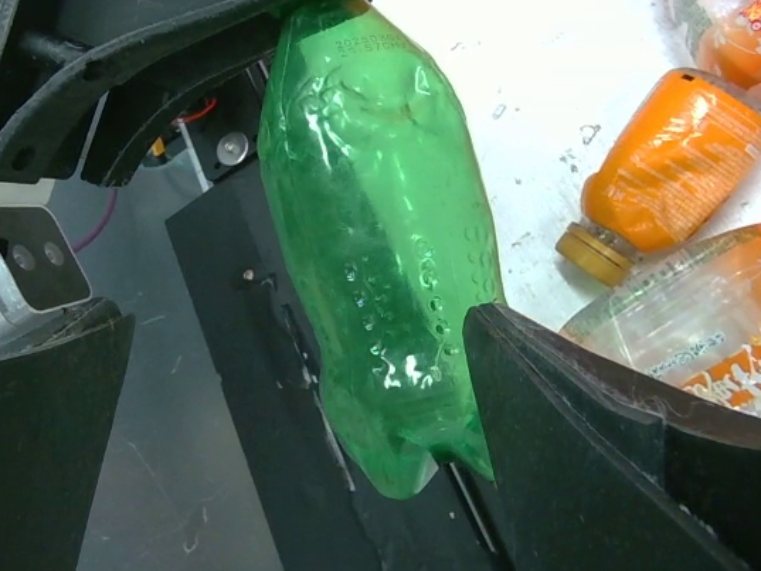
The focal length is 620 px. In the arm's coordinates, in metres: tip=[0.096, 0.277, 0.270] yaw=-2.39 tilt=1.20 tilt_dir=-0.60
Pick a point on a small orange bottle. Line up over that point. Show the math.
Small orange bottle: pixel (697, 136)
Where the gripper would land: (325, 319)
Offset right in the image ≈ 0.112 m
Offset up in the image ≈ 0.107 m
Image right, in the arm's axes = (cos(yaw), sin(yaw)) = (cos(-2.39), sin(-2.39)) = (-0.731, -0.683)
Image up, in the arm's axes = (-sin(yaw), cos(yaw)) = (0.683, -0.731)
Move = offset right × image right + offset up × image up = 0.112 × (-0.731, -0.683) + 0.107 × (0.683, -0.731) = (-0.009, -0.155) m
New position = tip + move = (0.096, 0.277) + (-0.009, -0.155) = (0.087, 0.122) m
Length of the move = √((-0.009)² + (-0.155)²) = 0.155 m
Already lined up (within 0.02 m)? 0.155 ≥ 0.02, so no
